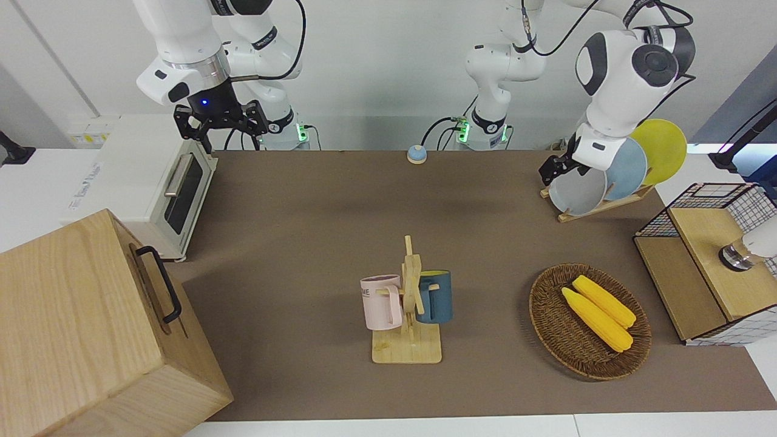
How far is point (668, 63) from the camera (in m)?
0.562
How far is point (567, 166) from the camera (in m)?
0.802
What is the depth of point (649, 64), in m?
0.562
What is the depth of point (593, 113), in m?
0.667
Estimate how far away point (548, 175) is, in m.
0.809
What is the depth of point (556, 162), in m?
0.778
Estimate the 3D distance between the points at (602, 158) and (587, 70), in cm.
15.7
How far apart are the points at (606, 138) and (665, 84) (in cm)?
12.4
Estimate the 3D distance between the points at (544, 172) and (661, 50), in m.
0.308
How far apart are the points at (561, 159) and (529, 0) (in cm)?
49.7
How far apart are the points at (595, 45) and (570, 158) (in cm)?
21.8
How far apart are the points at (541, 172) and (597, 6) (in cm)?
34.3
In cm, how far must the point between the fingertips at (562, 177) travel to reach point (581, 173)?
4.5
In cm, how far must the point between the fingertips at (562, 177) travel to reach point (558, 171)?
7.6
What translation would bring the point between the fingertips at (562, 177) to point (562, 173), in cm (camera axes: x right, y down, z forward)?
-3.3, -0.2, -7.0
